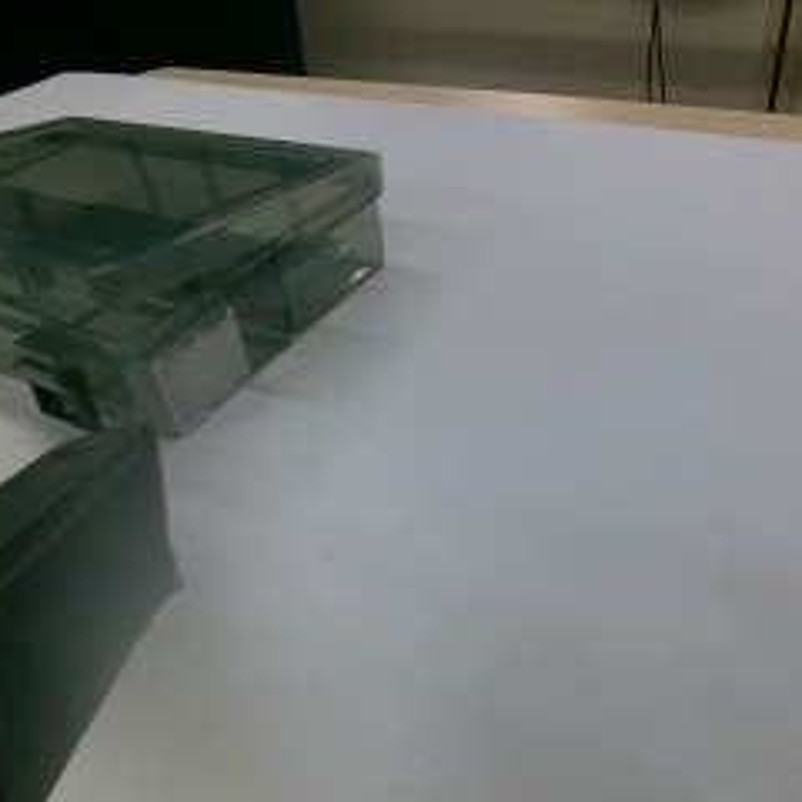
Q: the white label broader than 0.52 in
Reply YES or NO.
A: YES
